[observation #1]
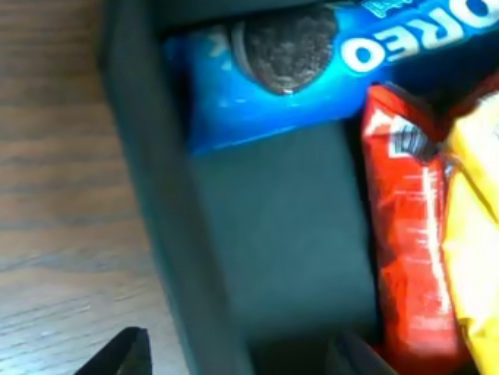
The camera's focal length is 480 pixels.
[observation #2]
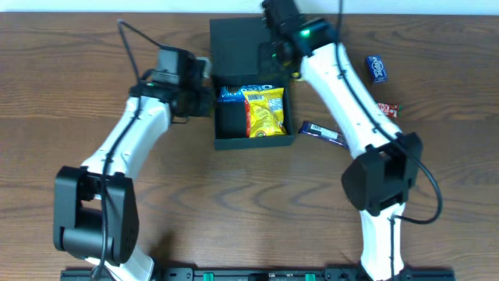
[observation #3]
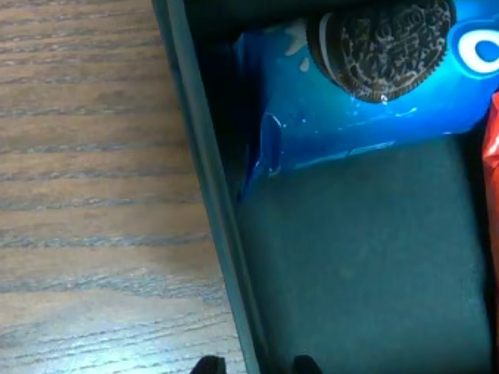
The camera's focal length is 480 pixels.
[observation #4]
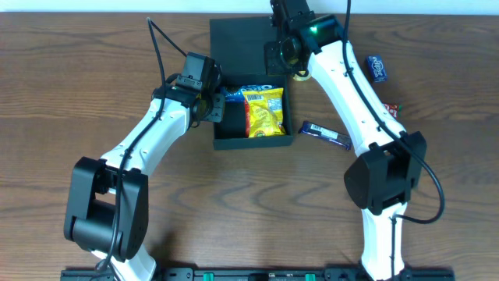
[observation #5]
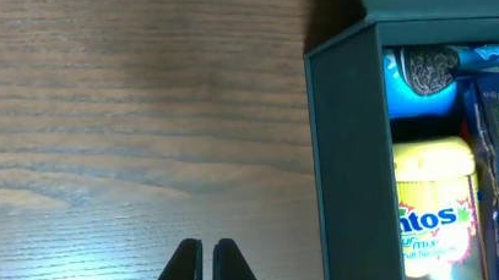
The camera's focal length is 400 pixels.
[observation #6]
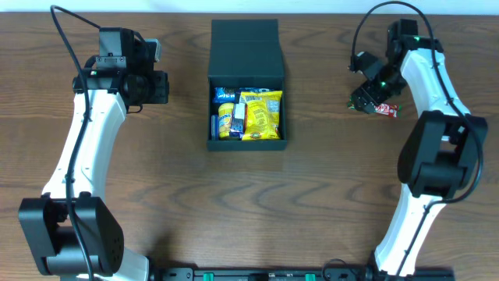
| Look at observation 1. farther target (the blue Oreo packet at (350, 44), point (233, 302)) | Point (233, 302) |
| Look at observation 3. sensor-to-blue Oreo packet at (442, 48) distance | 13.1 cm |
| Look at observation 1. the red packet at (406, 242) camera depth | 17.5 cm |
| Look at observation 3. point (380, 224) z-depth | 16.8 cm |
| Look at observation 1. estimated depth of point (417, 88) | 18.8 cm |
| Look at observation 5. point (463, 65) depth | 25.1 cm |
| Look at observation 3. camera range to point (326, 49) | 12.9 cm |
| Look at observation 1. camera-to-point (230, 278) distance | 19.7 cm |
